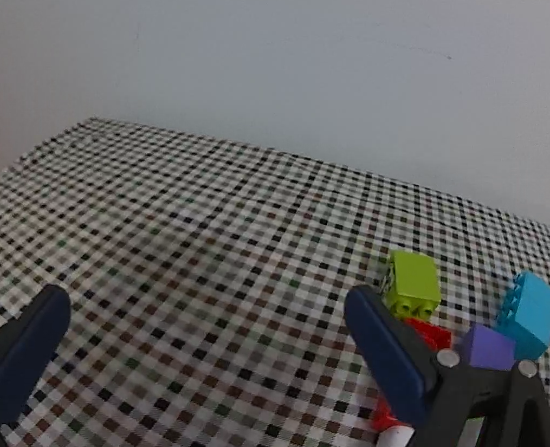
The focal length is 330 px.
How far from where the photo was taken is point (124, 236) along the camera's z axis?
0.250 m

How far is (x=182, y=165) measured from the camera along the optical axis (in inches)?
13.50

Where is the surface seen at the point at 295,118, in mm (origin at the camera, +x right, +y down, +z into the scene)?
(26, -116, 358)

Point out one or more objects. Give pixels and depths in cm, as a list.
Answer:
- checked bench (162, 234): 25.7 cm

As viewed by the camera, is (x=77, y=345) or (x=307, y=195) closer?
(x=77, y=345)

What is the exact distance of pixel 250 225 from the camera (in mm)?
280

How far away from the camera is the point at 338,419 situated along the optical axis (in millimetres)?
161

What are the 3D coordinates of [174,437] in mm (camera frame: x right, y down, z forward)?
(-45, 113, 141)

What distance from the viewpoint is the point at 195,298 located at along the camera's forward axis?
8.47 inches

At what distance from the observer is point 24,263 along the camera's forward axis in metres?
0.206

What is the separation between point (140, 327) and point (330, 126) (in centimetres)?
27.8

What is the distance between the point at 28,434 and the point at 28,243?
0.170 m

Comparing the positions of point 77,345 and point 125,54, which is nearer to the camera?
point 77,345

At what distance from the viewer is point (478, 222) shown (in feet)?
1.049

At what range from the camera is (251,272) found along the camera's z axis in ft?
0.789

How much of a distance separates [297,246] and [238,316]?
0.083m

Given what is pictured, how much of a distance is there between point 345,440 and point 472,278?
0.183 metres
